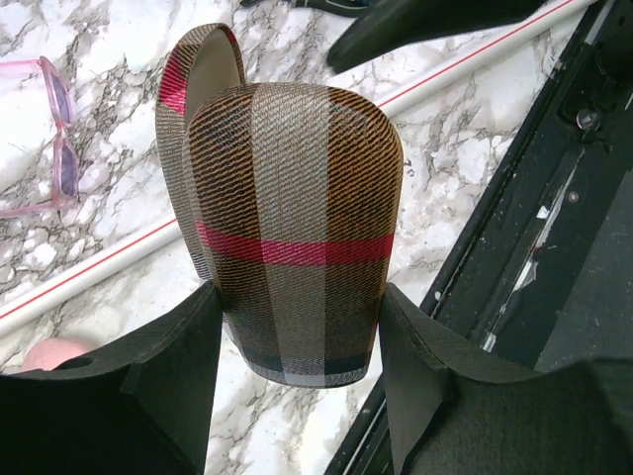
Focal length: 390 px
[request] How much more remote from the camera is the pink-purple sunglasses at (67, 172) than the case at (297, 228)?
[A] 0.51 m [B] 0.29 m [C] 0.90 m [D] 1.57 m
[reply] [B]
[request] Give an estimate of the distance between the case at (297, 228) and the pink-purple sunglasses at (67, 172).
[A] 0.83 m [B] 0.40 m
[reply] [B]
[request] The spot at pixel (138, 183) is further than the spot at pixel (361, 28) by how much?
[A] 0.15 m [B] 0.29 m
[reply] [B]
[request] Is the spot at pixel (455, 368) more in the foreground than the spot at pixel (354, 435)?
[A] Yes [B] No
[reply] [A]
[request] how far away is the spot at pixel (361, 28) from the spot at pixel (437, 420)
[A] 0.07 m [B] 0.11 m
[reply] [B]
